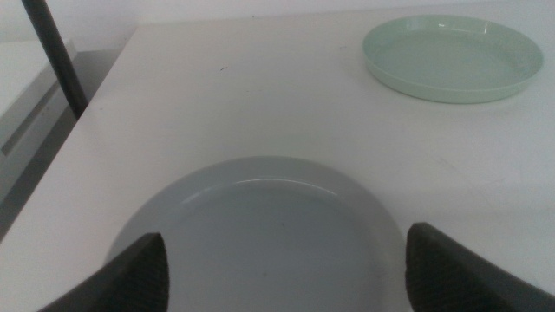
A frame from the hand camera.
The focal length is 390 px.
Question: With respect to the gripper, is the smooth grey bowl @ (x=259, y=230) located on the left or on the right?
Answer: Left.

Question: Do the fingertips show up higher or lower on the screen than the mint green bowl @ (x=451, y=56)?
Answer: Lower.

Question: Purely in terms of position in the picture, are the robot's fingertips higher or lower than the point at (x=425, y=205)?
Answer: Lower.

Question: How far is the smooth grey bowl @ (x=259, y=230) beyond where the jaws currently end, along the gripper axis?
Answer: Approx. 5.5 inches.

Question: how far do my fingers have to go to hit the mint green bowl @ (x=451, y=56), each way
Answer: 8.1 inches right; 0.6 inches up; 15.1 inches forward.

